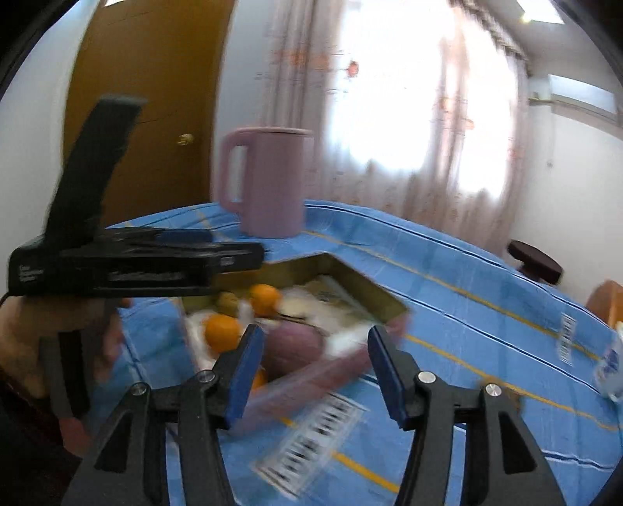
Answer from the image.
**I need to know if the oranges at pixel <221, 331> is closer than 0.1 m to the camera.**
no

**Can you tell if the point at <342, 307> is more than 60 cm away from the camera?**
no

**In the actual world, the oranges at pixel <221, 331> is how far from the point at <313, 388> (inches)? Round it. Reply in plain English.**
The oranges at pixel <221, 331> and the point at <313, 388> are 4 in apart.

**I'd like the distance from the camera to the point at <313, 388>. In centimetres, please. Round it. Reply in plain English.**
The distance from the camera to the point at <313, 388> is 16 cm.

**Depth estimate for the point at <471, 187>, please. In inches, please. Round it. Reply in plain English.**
The depth of the point at <471, 187> is 57 in.

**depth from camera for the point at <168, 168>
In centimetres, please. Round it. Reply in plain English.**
In this image, the depth of the point at <168, 168> is roughly 86 cm.

